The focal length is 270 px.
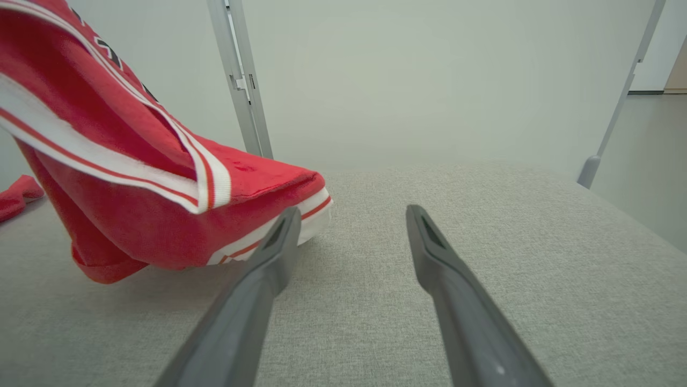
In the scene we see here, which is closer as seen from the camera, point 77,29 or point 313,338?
point 77,29

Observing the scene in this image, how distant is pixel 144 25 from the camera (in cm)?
60.9

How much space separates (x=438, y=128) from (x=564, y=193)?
401 millimetres

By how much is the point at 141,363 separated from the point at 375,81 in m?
0.667

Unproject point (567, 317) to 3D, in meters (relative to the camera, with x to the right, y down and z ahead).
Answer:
(0.179, 0.100, 0.204)

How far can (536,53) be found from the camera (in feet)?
2.048

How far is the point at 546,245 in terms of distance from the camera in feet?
0.891

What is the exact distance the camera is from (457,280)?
72mm

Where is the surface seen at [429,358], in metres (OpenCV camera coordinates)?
(0.062, 0.117, 0.186)

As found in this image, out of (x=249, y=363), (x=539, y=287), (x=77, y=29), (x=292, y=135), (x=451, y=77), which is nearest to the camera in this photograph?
(x=249, y=363)

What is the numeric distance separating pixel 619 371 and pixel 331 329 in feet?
0.667

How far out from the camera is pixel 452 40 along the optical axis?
61.6 centimetres

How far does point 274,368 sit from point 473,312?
0.173 meters

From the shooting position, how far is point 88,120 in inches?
5.62

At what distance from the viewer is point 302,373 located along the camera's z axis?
7.18 inches

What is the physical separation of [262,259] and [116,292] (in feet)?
0.865

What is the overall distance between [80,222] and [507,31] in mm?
817

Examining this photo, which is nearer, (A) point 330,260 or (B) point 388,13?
(A) point 330,260

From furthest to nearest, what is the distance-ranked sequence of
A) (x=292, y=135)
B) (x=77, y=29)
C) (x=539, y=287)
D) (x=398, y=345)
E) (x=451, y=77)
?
(x=292, y=135), (x=451, y=77), (x=539, y=287), (x=398, y=345), (x=77, y=29)

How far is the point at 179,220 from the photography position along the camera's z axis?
0.621ft

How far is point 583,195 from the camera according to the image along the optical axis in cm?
36.1

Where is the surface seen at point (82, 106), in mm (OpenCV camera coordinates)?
(-143, -48, 141)

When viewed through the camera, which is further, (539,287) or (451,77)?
(451,77)
